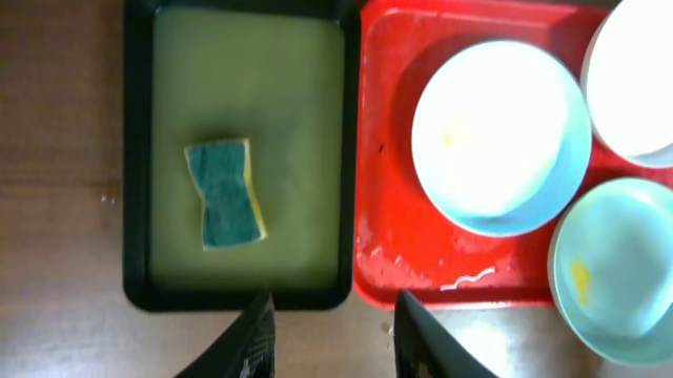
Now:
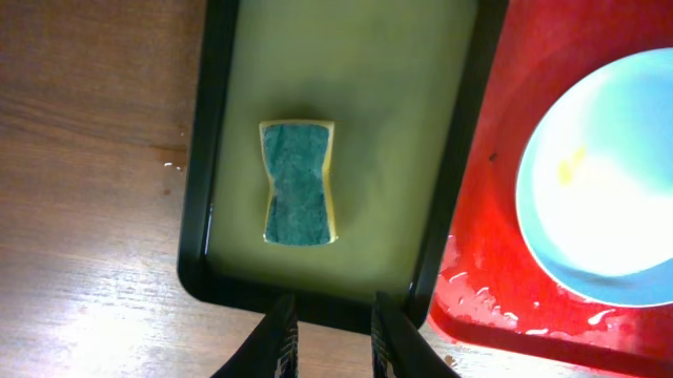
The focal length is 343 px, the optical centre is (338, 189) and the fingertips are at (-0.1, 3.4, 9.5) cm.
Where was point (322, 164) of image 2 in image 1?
[243, 173]
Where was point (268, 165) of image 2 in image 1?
[197, 182]
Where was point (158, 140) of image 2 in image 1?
[90, 178]
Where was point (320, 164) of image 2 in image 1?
[241, 174]
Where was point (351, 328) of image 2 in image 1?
[285, 310]
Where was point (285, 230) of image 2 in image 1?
[220, 234]
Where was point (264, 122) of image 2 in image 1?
[188, 146]
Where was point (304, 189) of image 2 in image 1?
[231, 197]
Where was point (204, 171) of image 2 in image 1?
[139, 198]
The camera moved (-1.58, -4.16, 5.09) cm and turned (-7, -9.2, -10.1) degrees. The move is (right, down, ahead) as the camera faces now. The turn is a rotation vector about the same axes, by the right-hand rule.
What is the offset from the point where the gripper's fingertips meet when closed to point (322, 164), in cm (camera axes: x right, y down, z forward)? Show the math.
Match in image 1: (243, 173)
Lens distortion: small
Without the rotation = (243, 173) rotated by (7, 9.2, 10.1) degrees = (307, 120)
Parallax in y = 120 - 164 = -44 px
Pixels from centre = 120 - 189 = -69 px
Depth = (focal length · move down - pixels from centre · move ahead) / parallax = (343 · (-4.16) - (-69) · 5.09) / (-44) = (-1426.88 - (-351.21)) / (-44) = -1075.67 / (-44) = 24.4 cm
Right of the camera = (x - centre x) · depth / focal length = (322 - 338) · 24.4 / 343 = -1.1 cm
Down from the camera = (y - centre y) · depth / focal length = (164 - 189) · 24.4 / 343 = -1.8 cm
Offset = (right, down, depth) - fingertips = (-1.1, -1.8, 24.4) - (-0.1, 3.4, 9.5) = (-1.0, -5.2, 14.9) cm
Would closing now pinch that exact spot? no
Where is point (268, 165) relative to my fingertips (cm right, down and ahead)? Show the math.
Match in image 1: (197, 182)
Lens distortion: small
Without the rotation = (197, 182) rotated by (7, 9.2, 10.1) degrees = (263, 122)
Parallax in y = 122 - 165 = -43 px
Pixels from centre = 122 - 189 = -67 px
Depth = (focal length · move down - pixels from centre · move ahead) / parallax = (343 · (-4.16) - (-67) · 5.09) / (-43) = (-1426.88 - (-341.03)) / (-43) = -1085.85 / (-43) = 25.3 cm
Right of the camera = (x - centre x) · depth / focal length = (268 - 338) · 25.3 / 343 = -5.2 cm
Down from the camera = (y - centre y) · depth / focal length = (165 - 189) · 25.3 / 343 = -1.8 cm
Offset = (right, down, depth) - fingertips = (-5.2, -1.8, 25.3) - (-0.1, 3.4, 9.5) = (-5.1, -5.2, 15.8) cm
Would closing now pinch that exact spot? no
